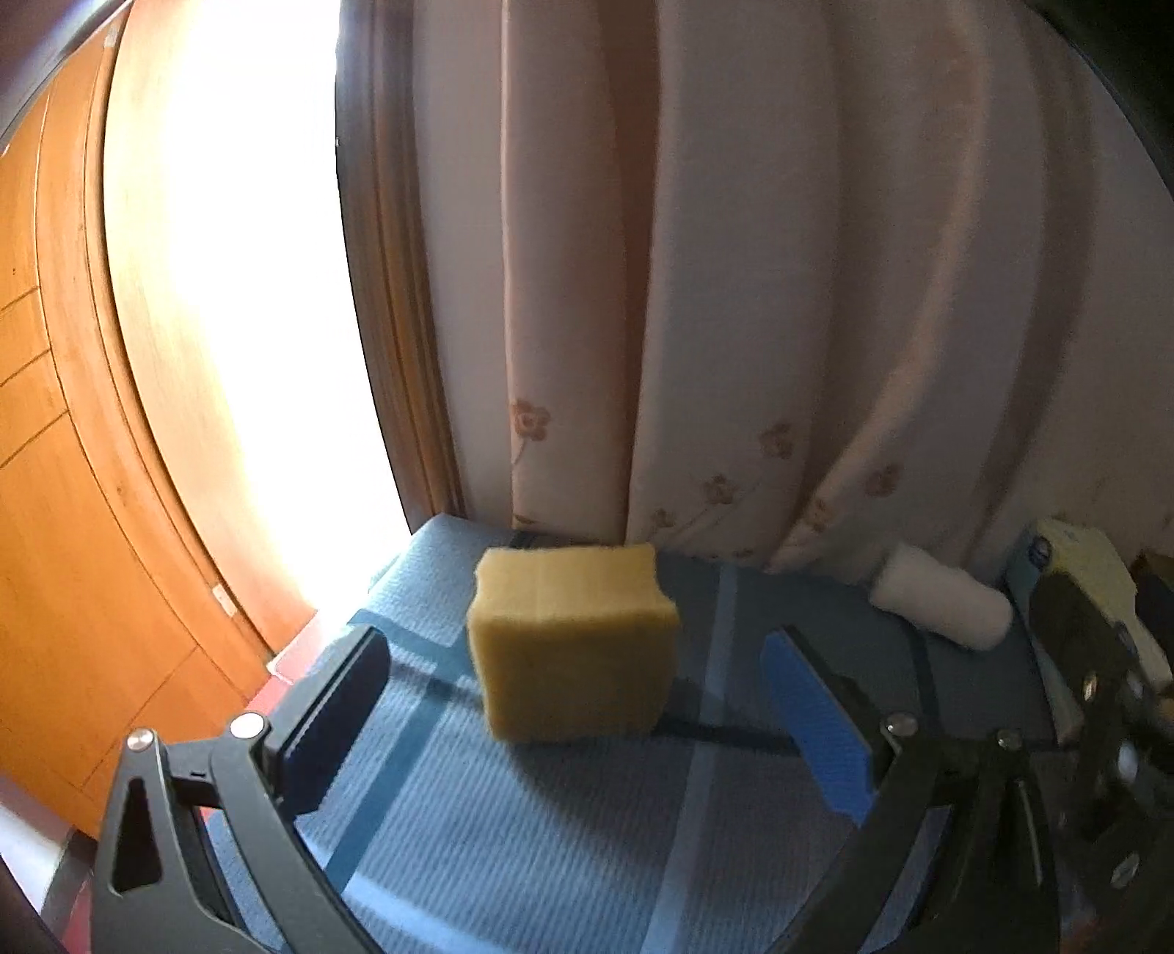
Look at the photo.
Width of the sponge at 572,634 greater than 4.1 centimeters? Yes
